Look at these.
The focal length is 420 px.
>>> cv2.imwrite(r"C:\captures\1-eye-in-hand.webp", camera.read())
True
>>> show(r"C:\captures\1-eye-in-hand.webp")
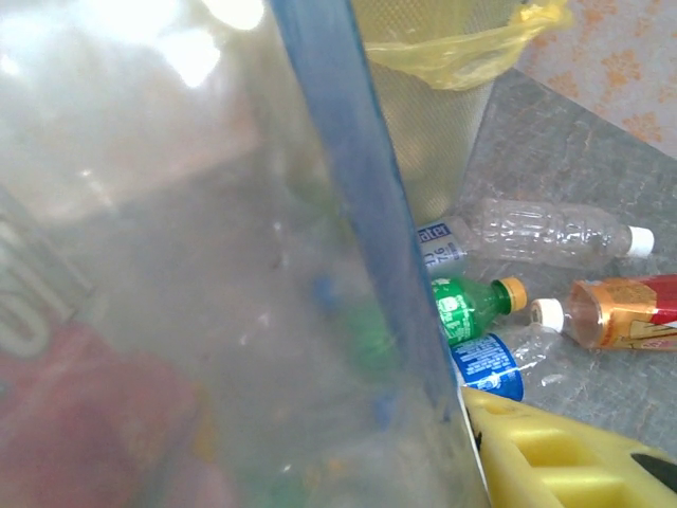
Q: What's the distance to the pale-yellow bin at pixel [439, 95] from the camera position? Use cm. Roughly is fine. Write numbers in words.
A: twenty-eight centimetres
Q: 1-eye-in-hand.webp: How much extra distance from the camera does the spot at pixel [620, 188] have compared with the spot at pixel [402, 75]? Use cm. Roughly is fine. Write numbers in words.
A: twenty-three centimetres
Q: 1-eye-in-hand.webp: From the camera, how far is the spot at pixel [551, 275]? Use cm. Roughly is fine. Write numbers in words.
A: forty-one centimetres
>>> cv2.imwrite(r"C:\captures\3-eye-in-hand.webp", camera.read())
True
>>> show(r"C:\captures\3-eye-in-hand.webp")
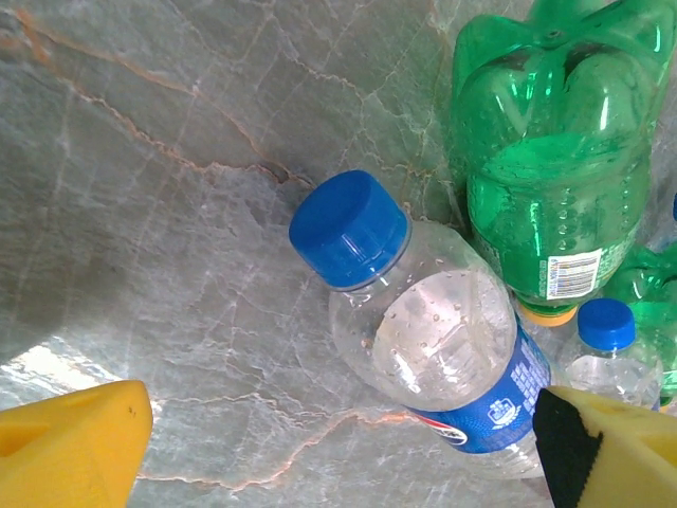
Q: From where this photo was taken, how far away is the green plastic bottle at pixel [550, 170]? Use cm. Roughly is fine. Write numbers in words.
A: twelve centimetres
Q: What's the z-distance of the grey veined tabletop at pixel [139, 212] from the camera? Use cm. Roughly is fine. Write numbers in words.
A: eleven centimetres
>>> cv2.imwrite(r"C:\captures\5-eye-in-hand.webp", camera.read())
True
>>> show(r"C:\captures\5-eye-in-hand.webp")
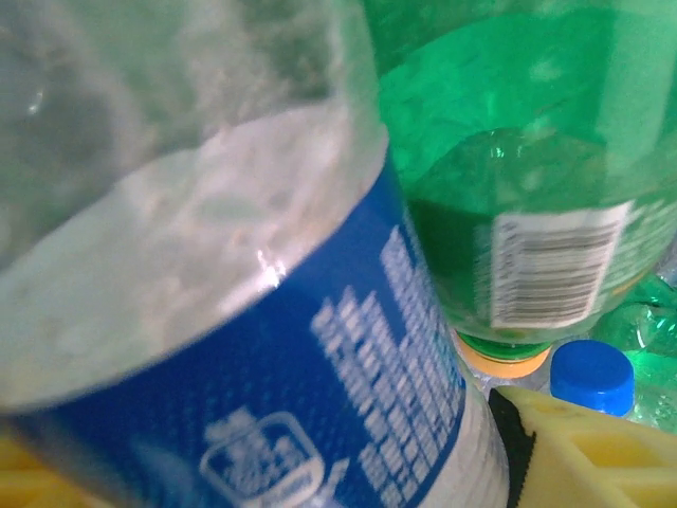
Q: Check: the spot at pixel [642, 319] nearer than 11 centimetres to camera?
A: nope
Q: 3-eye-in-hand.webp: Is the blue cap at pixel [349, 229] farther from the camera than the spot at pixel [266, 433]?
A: nope
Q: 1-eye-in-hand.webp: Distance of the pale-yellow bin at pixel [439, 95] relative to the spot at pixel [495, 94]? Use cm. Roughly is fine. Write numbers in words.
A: forty centimetres
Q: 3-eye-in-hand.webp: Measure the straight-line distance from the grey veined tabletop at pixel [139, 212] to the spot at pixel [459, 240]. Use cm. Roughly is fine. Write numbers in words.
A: nine centimetres
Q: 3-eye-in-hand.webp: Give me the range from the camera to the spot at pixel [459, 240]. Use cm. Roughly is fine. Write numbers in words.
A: thirteen centimetres
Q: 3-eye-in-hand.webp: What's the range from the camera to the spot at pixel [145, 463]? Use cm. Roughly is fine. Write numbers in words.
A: thirteen centimetres
